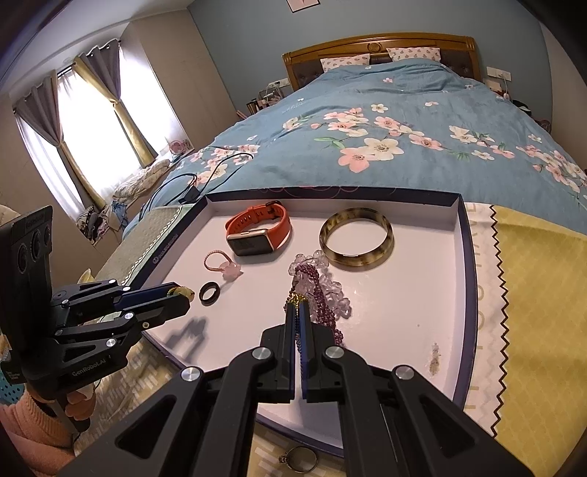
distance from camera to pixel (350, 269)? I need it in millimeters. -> Depth: 169 millimeters.
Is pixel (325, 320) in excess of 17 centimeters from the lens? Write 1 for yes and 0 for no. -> 0
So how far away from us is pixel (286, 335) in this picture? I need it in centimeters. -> I'd say 9.1 centimeters.
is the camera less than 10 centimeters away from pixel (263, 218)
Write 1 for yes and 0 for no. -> 0
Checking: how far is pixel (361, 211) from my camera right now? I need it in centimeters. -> Pixel (361, 211) sits about 19.6 centimeters away.
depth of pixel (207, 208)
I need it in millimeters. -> It's about 291 millimeters away.
